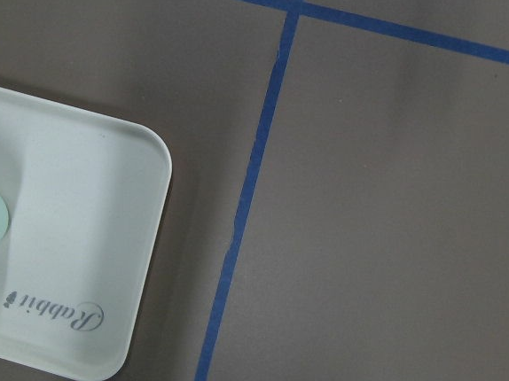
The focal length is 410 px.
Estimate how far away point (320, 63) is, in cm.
32.2
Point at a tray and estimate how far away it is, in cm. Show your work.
Position in the image: (82, 176)
Edge pixels: (15, 362), (77, 109)
Span in the image = sqrt((77 - 15)^2 + (362 - 109)^2) = 260 px
True span ≈ 22.6 cm
Distance = focal length * true span / span in the image = 410 * 22.6 / 260 = 35.6 cm
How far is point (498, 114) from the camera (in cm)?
31.8
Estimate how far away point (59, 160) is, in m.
0.336
